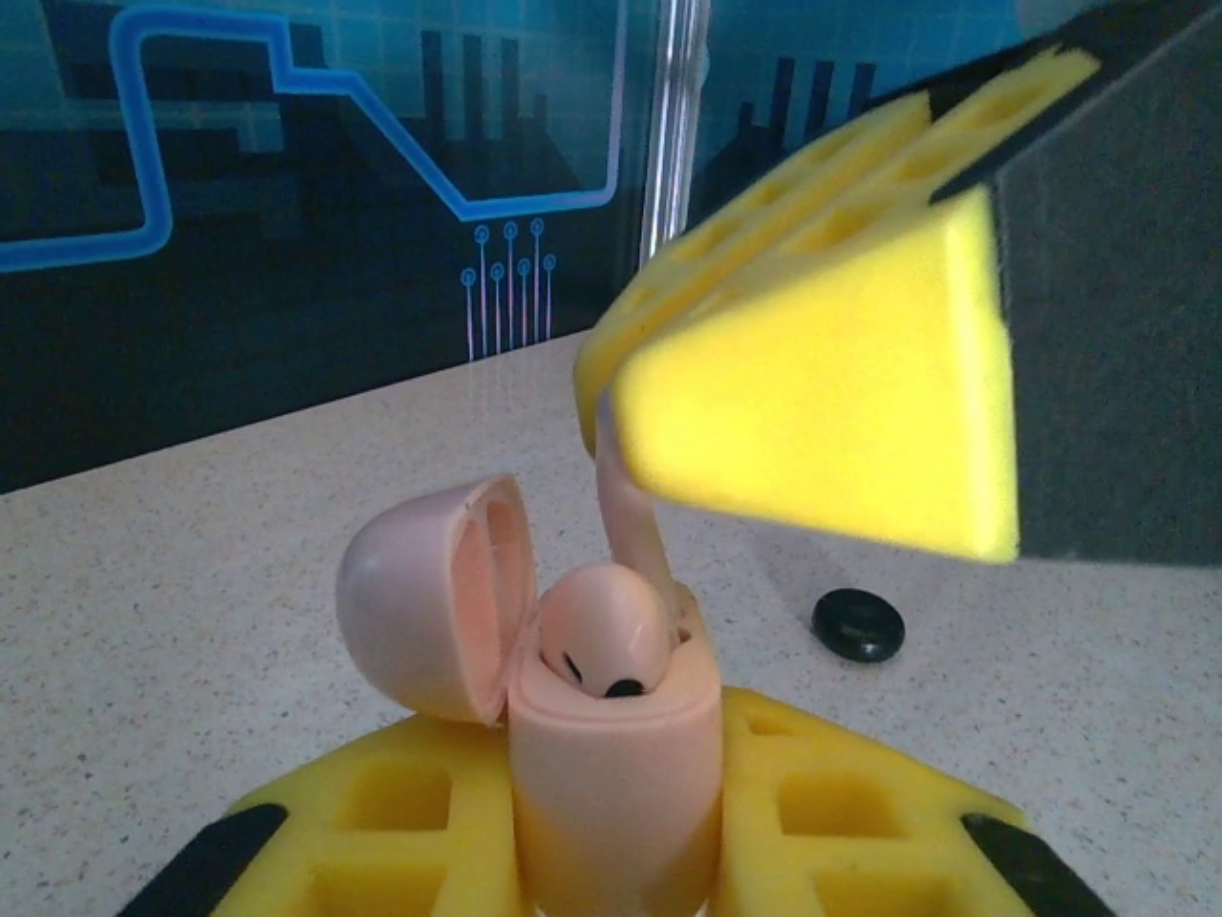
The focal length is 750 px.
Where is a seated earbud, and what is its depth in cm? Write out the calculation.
Location: (604, 635)
Endpoints: (604, 564), (604, 696)
Span in the image = 696 − 564 = 132 px
True span ≈ 1.2 cm
Depth = focal length × true span ÷ span in the image = 750 × 1.2 ÷ 132 = 6.8 cm
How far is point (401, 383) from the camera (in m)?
0.70
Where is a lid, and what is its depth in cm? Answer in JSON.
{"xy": [434, 591], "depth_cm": 6.2}
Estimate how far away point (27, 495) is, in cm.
48.8
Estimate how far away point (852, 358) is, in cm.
6.7
